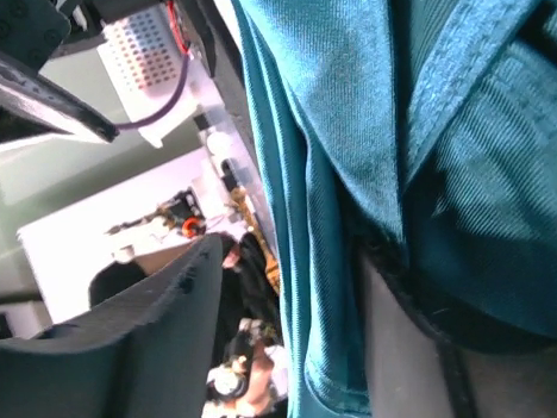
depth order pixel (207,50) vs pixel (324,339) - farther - Pixel (207,50)
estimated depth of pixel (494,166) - 80 millimetres
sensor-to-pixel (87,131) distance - 126 millimetres
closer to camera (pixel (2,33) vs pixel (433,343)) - Pixel (433,343)
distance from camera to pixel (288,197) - 134 millimetres
